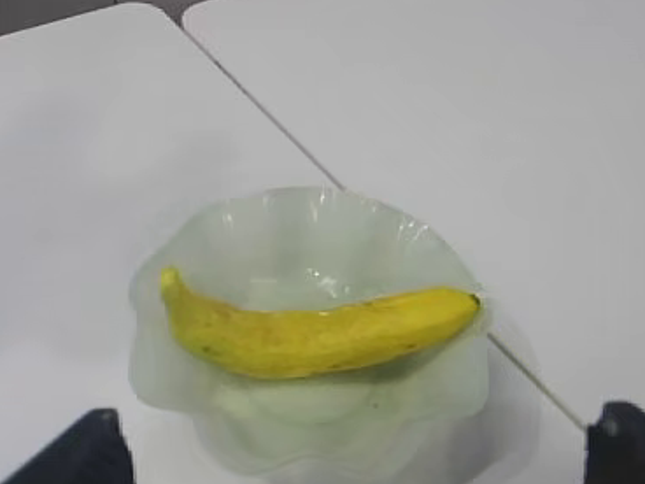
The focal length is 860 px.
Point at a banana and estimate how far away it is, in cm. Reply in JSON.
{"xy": [318, 325], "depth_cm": 49.2}
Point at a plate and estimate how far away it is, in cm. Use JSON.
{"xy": [328, 430], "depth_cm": 49.0}
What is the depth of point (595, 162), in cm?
70.8
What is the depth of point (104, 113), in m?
0.68
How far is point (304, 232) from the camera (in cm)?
55.3
